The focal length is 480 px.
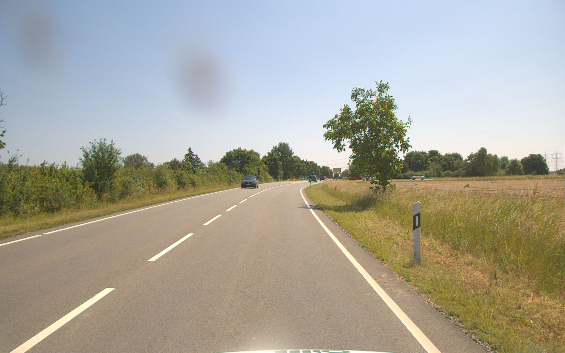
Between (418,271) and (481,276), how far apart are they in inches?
44.1

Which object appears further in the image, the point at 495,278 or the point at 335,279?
the point at 495,278

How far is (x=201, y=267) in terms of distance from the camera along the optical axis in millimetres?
7785

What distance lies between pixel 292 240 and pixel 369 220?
20.4 ft

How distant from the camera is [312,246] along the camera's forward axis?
1026 centimetres

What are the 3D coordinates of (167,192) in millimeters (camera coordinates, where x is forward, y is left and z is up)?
(34079, 8584, -1265)

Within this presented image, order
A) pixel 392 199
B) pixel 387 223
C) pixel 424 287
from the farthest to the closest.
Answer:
pixel 392 199, pixel 387 223, pixel 424 287

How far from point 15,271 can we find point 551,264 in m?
8.05

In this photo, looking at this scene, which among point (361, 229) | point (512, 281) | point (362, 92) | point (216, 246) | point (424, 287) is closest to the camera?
point (424, 287)

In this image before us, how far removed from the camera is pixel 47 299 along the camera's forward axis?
5.74 m

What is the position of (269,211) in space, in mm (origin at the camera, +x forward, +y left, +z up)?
(20025, 737, -1517)

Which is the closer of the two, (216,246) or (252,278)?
(252,278)

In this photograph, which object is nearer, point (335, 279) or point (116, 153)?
point (335, 279)

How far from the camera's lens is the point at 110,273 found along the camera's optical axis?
24.2 ft

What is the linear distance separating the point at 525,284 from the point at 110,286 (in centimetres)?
589

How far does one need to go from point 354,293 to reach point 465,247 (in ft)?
15.4

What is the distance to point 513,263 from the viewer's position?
810cm

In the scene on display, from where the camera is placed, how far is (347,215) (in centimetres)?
1891

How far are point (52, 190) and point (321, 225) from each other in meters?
12.1

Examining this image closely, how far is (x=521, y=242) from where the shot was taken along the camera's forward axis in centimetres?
847

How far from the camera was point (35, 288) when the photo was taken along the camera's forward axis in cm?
627

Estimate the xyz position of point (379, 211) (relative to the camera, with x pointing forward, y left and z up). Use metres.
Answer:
(19.23, -3.75, -1.45)

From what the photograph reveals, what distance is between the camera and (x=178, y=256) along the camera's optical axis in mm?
8825
